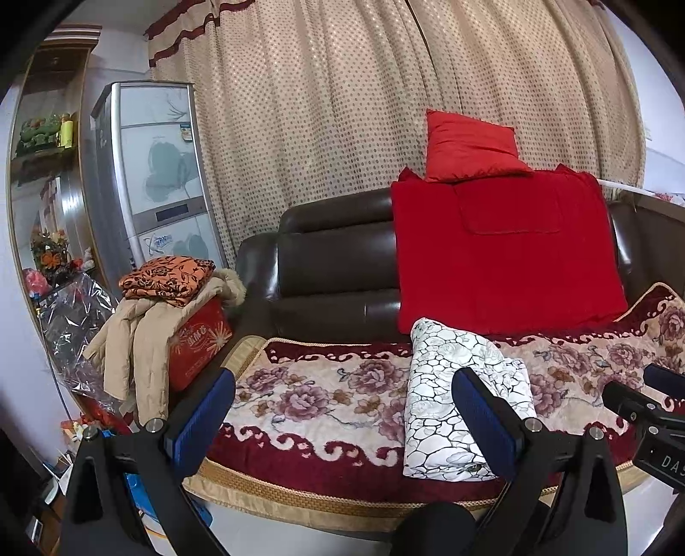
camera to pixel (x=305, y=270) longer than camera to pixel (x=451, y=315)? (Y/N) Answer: Y
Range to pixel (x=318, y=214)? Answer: Approximately 966 mm.
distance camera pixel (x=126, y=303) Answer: The camera is 540 mm from pixel (x=126, y=303).
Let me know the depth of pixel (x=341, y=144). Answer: It's about 974 mm away.
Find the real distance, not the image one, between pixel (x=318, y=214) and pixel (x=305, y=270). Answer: My estimate is 220 mm.
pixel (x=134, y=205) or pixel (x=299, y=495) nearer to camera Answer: Pixel (x=299, y=495) is nearer.
